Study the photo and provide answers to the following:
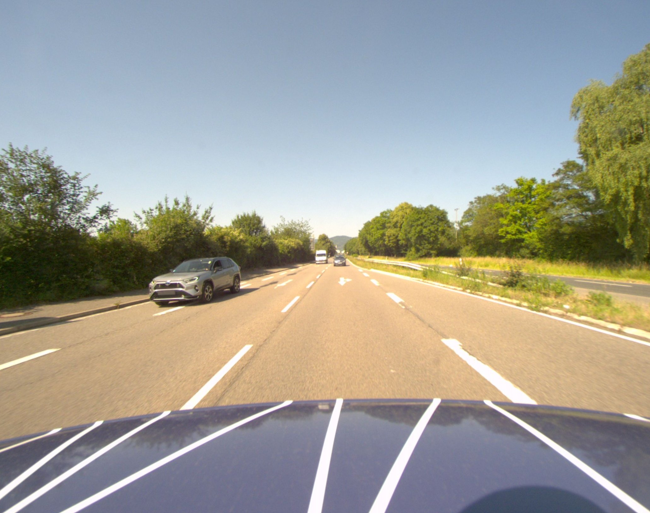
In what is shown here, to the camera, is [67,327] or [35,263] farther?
[35,263]

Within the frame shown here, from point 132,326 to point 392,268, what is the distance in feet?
65.5

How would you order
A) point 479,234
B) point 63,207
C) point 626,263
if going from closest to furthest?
point 63,207 < point 626,263 < point 479,234

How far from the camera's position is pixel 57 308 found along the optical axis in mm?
10599

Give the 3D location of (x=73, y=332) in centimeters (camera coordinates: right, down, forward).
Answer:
(-642, 196, 777)

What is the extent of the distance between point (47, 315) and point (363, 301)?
10063 mm

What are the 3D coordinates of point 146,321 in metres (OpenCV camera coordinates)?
(-5.11, 1.87, 8.61)

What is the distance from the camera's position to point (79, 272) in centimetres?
1243

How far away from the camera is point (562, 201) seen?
3139 cm

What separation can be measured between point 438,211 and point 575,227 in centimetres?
3112

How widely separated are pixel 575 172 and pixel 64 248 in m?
41.3

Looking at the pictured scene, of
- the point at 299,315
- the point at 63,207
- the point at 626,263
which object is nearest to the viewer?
the point at 299,315

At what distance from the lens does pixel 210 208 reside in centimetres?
2091

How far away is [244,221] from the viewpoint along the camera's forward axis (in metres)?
34.4

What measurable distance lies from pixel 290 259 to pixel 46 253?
1473 inches

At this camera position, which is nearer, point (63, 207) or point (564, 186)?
point (63, 207)

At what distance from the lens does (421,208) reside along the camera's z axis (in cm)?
6144

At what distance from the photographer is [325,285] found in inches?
612

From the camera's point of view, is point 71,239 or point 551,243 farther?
point 551,243

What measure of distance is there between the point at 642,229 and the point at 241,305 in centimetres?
2545

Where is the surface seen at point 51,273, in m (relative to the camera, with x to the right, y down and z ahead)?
(-10.16, 0.64, 11.36)

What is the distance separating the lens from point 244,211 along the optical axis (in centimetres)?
3407

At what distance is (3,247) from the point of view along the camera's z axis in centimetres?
1015
